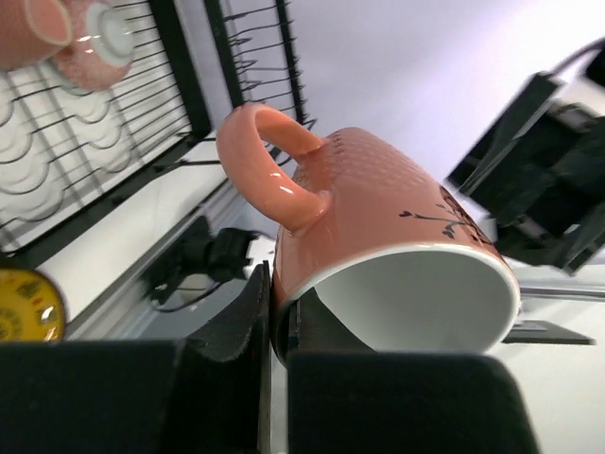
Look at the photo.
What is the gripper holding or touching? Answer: A pinkish-orange mug
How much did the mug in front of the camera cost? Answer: The photo can't show what the mug cost.
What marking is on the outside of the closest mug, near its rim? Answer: A dark branch-like design
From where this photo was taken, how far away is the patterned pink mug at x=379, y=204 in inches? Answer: 4.3
